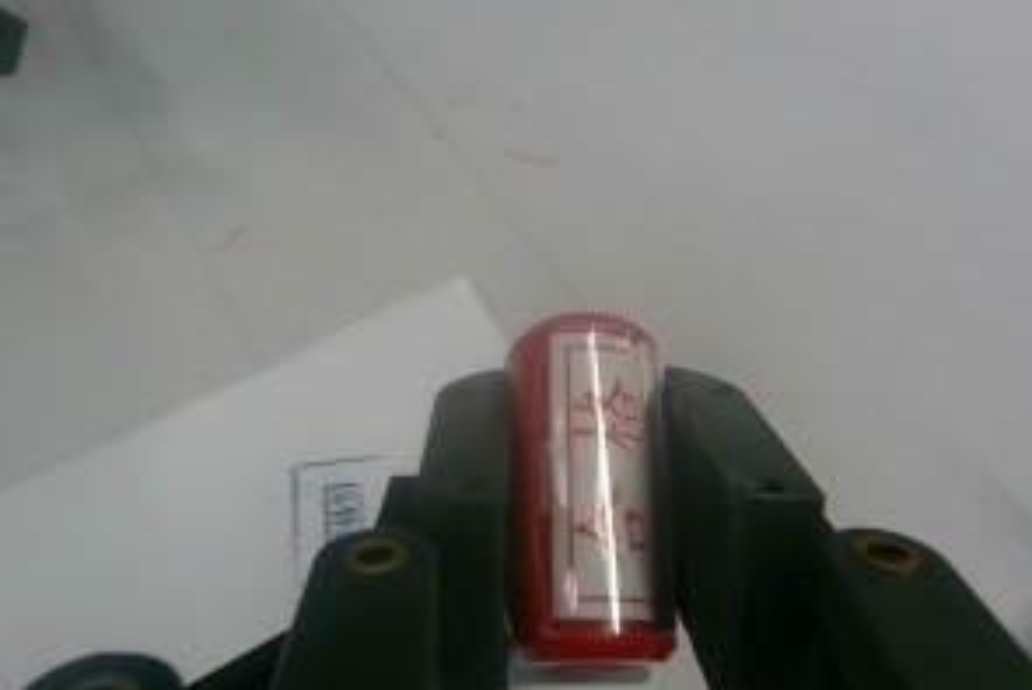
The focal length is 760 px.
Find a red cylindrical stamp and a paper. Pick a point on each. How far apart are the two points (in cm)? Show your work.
Red cylindrical stamp: at (585, 583), depth ≈ 8.8 cm
Paper: at (134, 555), depth ≈ 18.6 cm
Difference in the image plane ≈ 10.3 cm
Depth difference = 18.6 − 8.8 = 9.8 cm
Straight-line distance = √(difference in the image plane² + depth difference²) = √(10.3² + 9.8²) = 14.2 cm
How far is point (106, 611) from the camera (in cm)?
17.9
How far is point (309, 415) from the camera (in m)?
0.207
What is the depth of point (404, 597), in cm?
6.5
